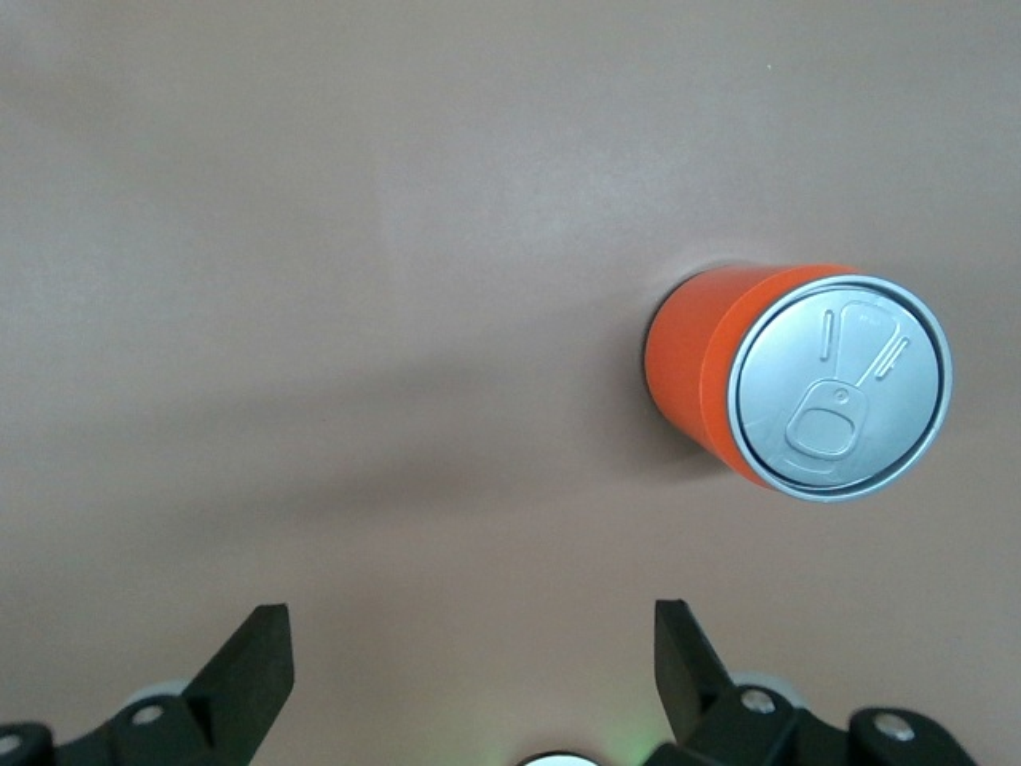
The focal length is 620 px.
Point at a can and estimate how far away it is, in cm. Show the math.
Pixel: (806, 374)
Edges: (798, 265), (798, 497)
Size in the image = 497 - 265 = 232 px
Physical size ≈ 17.0 cm
Depth = focal length * physical size / size in the image = 620 * 17.0 / 232 = 45.4 cm
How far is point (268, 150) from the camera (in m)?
0.582
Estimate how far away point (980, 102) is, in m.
0.600
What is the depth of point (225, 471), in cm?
63.9
